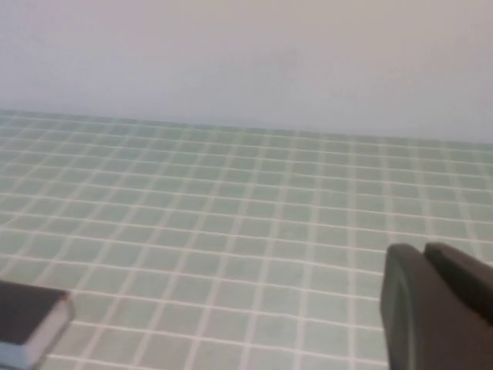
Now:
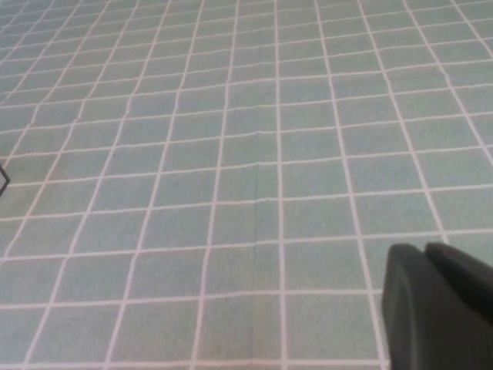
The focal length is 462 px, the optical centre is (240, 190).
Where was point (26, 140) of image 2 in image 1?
[91, 276]
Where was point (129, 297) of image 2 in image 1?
out of view
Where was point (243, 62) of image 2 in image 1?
[279, 235]
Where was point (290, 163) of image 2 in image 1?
[309, 356]
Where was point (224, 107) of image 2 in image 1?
[259, 280]
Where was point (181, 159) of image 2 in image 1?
[218, 327]
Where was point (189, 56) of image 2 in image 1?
[236, 217]
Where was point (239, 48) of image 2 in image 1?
[278, 219]
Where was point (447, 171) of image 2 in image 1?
out of view
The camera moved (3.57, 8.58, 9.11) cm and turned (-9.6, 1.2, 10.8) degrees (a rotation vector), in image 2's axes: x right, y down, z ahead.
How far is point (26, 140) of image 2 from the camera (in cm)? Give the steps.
In image 1: (91, 276)
Lens distortion: small
With the camera's turn undone = (91, 276) rotated by (9.6, -1.2, -10.8) degrees = (95, 225)
Parallax in y = 225 - 140 = 85 px
Pixels from centre = 225 - 190 = 35 px
Depth = (focal length × move down - pixels from centre × move ahead) / parallax = (462 × 8.58 - 35 × 9.11) / 85 = (3963.96 - 318.85) / 85 = 3645.11 / 85 = 42.9 cm
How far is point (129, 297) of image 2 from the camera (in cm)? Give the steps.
In image 1: out of view, so can't triangulate
Depth ≈ 28.5 cm
